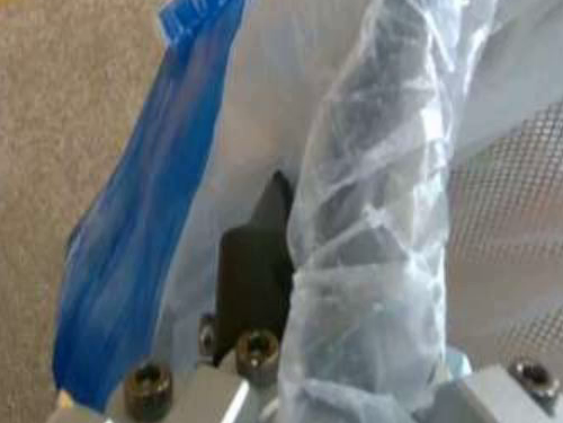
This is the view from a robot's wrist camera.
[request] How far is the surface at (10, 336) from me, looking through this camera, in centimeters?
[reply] 42.9 centimeters
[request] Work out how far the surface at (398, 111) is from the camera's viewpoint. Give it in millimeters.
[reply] 98 millimeters
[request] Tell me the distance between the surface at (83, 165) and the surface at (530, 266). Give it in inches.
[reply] 16.0 inches
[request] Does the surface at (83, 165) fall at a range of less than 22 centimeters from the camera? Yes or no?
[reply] no
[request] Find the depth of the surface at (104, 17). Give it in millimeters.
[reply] 582 millimeters
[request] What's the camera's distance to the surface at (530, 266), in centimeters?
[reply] 23.5 centimeters
